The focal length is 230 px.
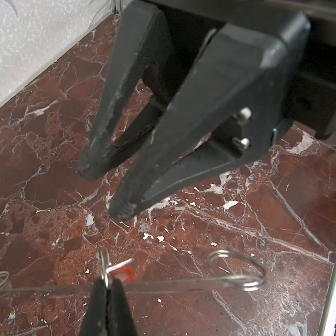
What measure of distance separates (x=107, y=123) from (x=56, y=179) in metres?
0.372

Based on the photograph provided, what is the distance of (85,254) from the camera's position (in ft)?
1.193

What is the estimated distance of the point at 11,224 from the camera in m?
0.368

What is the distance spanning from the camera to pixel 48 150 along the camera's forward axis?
0.454 meters

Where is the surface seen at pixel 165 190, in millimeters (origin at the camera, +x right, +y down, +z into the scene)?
(-2, 10, 113)

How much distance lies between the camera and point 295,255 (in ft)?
1.343

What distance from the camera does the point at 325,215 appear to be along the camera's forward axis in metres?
0.449

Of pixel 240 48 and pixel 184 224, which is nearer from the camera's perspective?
pixel 240 48

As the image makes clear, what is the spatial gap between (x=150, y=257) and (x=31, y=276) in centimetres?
19.3

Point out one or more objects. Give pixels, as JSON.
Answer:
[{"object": "keyring", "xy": [122, 272]}]

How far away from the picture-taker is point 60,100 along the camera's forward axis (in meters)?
0.527

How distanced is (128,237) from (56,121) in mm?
303

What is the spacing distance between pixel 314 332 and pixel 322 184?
0.219 meters

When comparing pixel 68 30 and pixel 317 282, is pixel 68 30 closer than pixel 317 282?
No

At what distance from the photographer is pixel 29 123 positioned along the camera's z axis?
484mm

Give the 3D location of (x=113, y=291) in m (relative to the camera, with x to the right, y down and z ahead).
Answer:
(-0.020, 0.042, 0.083)

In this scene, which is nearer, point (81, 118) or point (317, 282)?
point (317, 282)

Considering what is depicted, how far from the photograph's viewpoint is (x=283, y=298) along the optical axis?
0.377 meters
